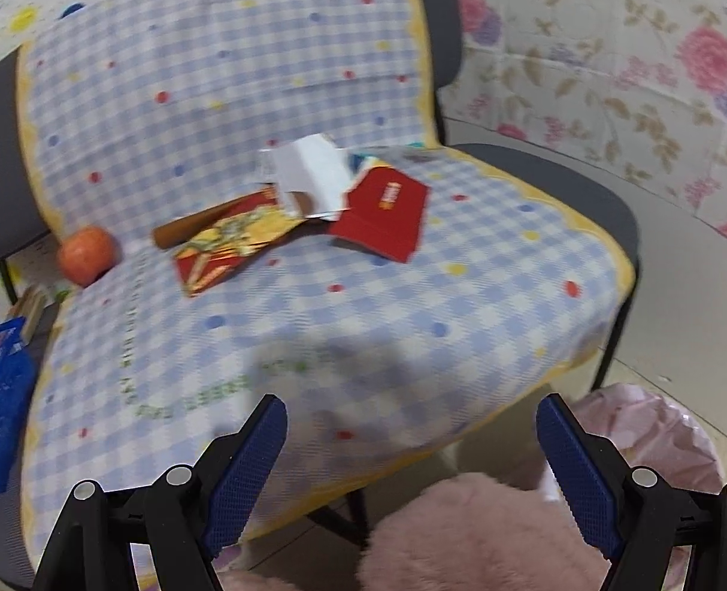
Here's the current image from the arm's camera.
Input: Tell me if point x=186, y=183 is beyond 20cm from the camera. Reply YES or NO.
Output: YES
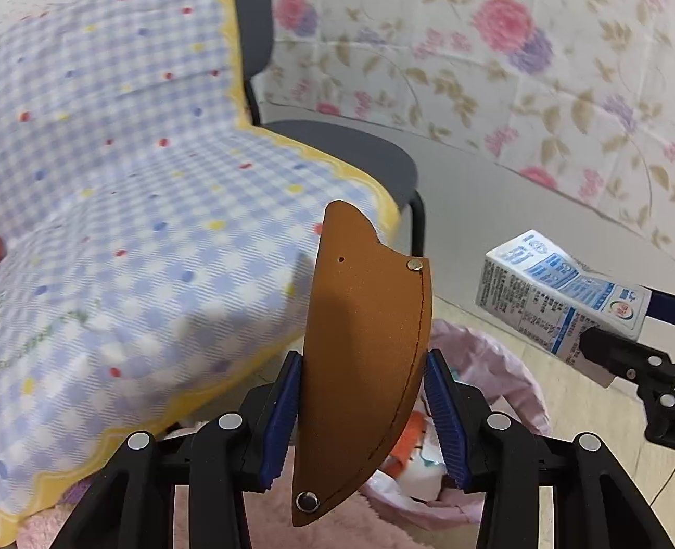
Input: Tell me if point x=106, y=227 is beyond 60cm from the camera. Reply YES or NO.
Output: NO
